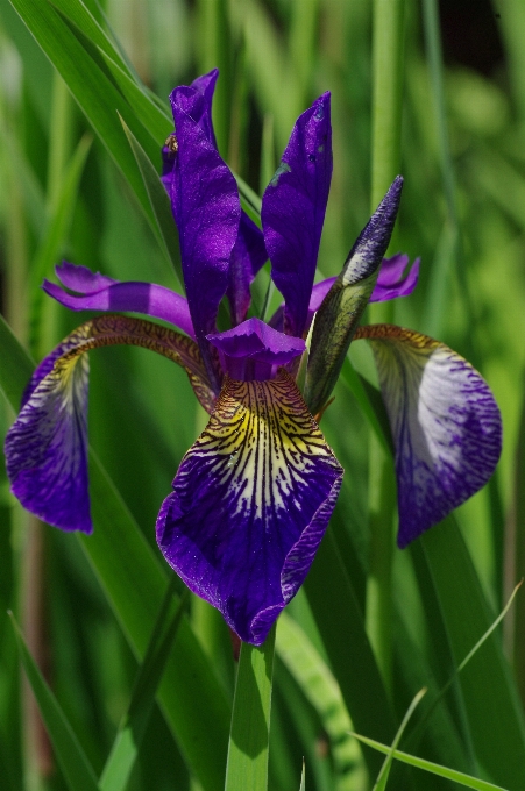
Operator: Give me the range from the camera to the iris bloom.
Robot: The depth is 8.8 inches.
Operator: distance camera the pointed green bud sheath
Robot: Roughly 8.5 inches from the viewpoint.
Operator: Find the depth of the point at x=169, y=306.
Robot: The camera is 9.8 inches from the point at x=169, y=306.
Operator: Tell me the distance from the viewpoint to the point at x=89, y=99.
Robot: About 9.5 inches.
